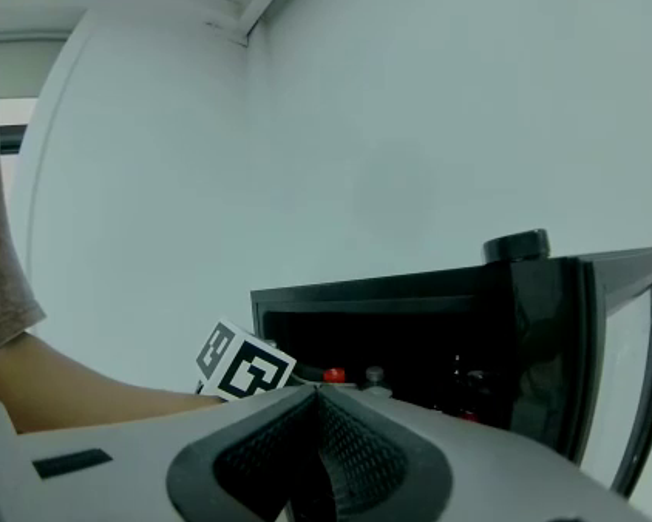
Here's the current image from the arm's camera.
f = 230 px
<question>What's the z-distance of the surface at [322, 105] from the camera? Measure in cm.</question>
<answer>about 76.6 centimetres</answer>
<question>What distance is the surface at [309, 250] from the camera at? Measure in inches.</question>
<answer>about 31.4 inches</answer>
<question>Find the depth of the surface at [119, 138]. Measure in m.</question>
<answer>about 0.675 metres</answer>
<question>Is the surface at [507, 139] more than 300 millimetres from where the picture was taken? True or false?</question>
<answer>true</answer>
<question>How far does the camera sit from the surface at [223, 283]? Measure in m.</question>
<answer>about 0.898 metres</answer>
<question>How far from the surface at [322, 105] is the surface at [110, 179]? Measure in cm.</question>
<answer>about 83.8 centimetres</answer>
